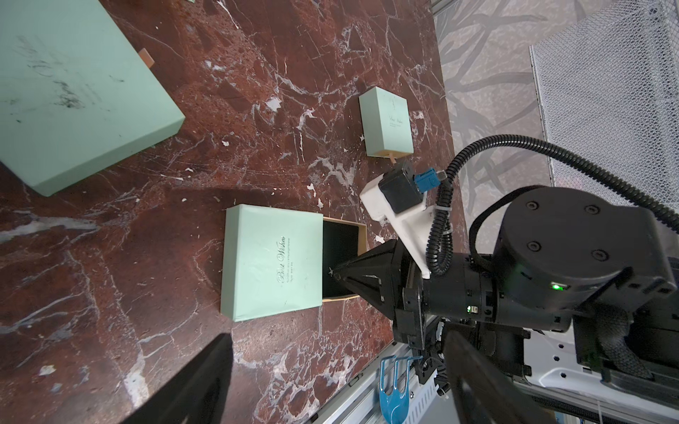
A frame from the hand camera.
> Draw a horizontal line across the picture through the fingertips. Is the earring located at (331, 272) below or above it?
above
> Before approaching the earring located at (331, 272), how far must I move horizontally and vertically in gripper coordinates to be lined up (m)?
left: 0.008 m, down: 0.100 m
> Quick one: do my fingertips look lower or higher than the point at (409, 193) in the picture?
lower
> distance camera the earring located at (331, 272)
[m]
about 0.283 m
